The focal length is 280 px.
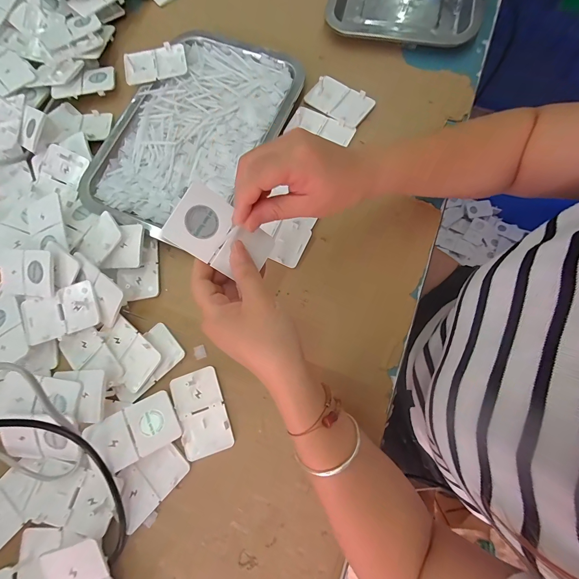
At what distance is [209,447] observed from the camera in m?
0.294

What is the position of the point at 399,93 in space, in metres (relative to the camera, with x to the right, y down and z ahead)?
(0.151, -0.269, 0.385)

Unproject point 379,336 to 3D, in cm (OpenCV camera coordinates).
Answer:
(10.2, 5.3, 31.7)

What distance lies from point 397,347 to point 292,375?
15.3 centimetres

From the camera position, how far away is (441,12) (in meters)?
0.413

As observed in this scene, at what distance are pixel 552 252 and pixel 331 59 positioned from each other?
1.254ft

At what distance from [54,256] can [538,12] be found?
1.569m

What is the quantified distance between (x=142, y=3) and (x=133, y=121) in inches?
9.83

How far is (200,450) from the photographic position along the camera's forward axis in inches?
11.58

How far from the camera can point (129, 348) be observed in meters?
0.317

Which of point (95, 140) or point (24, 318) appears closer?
point (24, 318)

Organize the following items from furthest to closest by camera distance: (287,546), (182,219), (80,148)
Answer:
(80,148) > (287,546) > (182,219)

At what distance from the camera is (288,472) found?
0.289m

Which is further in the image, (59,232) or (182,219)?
(59,232)

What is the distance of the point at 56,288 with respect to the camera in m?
0.325

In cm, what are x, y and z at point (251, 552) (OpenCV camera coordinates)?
(-3.7, 25.8, 27.5)

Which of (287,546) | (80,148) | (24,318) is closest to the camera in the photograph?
(287,546)

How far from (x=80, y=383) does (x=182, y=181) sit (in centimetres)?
26.4

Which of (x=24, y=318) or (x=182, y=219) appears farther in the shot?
(x=24, y=318)

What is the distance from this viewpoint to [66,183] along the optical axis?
1.219 feet

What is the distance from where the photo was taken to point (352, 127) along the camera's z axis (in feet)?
1.222

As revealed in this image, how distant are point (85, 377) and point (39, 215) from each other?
0.212 meters

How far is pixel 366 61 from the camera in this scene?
1.287 feet
